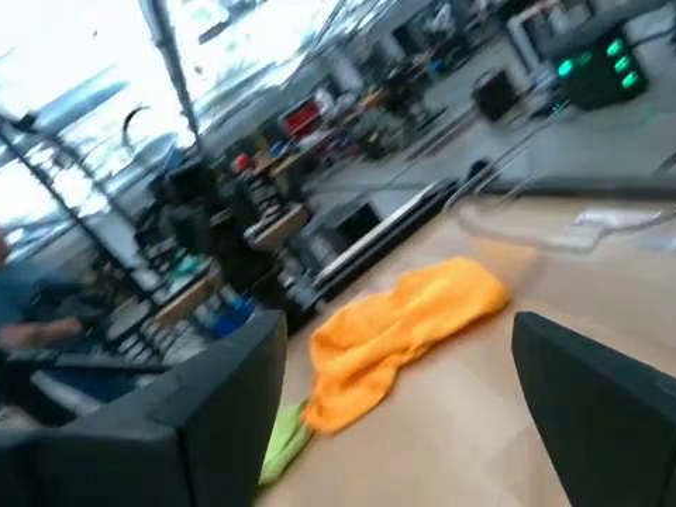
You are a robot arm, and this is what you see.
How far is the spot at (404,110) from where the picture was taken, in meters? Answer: approximately 5.046 m
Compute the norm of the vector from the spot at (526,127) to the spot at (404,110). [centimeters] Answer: approximately 177.6 cm
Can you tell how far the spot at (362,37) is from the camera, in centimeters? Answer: approximately 481.8 cm
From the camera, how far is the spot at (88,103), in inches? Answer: approximately 173.8 in
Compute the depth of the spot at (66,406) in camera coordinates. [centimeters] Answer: approximately 70.8 cm
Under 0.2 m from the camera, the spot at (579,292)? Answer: nope
